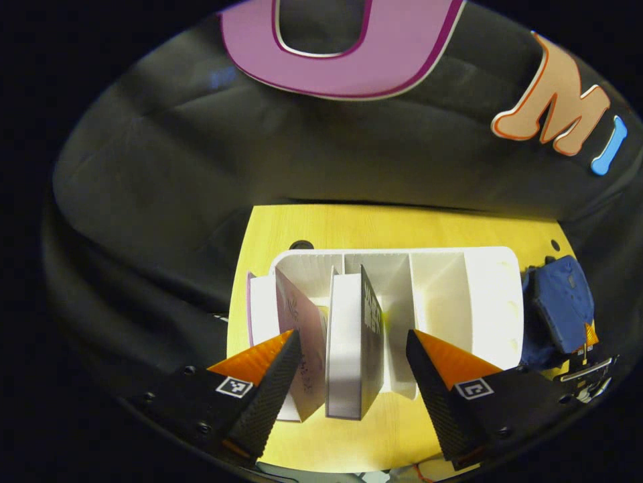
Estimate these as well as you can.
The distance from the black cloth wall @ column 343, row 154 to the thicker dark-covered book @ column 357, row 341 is 299 millimetres.
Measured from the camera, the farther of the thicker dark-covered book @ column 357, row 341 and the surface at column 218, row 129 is the surface at column 218, row 129.
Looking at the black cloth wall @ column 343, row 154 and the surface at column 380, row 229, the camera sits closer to the black cloth wall @ column 343, row 154.
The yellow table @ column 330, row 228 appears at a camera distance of 508 millimetres.
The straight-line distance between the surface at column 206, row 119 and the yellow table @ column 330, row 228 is 379 millimetres.
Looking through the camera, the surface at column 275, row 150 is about 319 millimetres away.
